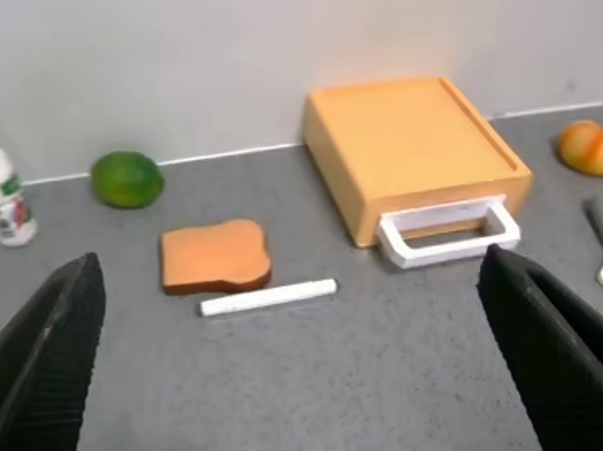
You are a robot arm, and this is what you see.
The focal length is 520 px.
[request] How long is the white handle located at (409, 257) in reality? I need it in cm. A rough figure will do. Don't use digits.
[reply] fifteen centimetres
